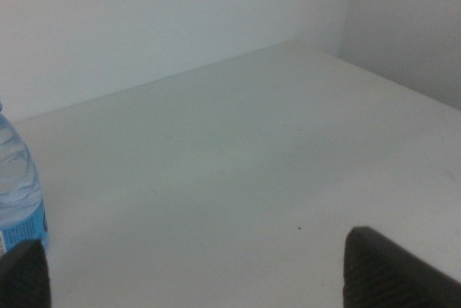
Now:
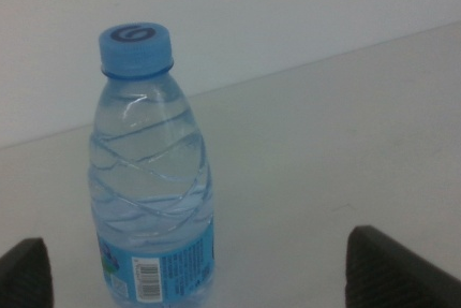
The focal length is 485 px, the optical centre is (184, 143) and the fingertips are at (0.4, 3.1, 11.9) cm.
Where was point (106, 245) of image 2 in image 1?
out of view
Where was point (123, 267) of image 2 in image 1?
out of view
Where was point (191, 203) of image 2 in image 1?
[21, 195]
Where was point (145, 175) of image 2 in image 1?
out of view
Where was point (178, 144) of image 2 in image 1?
[10, 158]
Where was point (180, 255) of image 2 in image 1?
[16, 229]
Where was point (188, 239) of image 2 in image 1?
[21, 218]
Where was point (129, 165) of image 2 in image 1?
out of view
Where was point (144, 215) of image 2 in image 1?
out of view
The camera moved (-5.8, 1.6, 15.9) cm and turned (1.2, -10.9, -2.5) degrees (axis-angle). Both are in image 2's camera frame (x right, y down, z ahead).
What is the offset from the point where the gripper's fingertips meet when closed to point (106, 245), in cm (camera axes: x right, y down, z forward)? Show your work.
Match in image 1: out of view, so can't triangulate
Depth by eye ≈ 26.1 cm
Right of the camera = (x − centre x) × depth ÷ focal length = (106 − 184) × 26.1 ÷ 485 = -4.2 cm
Down from the camera = (y − centre y) × depth ÷ focal length = (245 − 143) × 26.1 ÷ 485 = 5.5 cm
Offset = (right, down, depth) − fingertips = (-4.2, 5.5, 26.1) − (0.4, 3.1, 11.9) = (-4.6, 2.4, 14.2) cm
Between the fingers? no
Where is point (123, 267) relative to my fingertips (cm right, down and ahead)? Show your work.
Match in image 1: out of view, so can't triangulate
Depth by eye ≈ 25.9 cm
Right of the camera = (x − centre x) × depth ÷ focal length = (123 − 184) × 25.9 ÷ 485 = -3.3 cm
Down from the camera = (y − centre y) × depth ÷ focal length = (267 − 143) × 25.9 ÷ 485 = 6.6 cm
Offset = (right, down, depth) − fingertips = (-3.3, 6.6, 25.9) − (0.4, 3.1, 11.9) = (-3.7, 3.5, 14.0) cm
Between the fingers? no
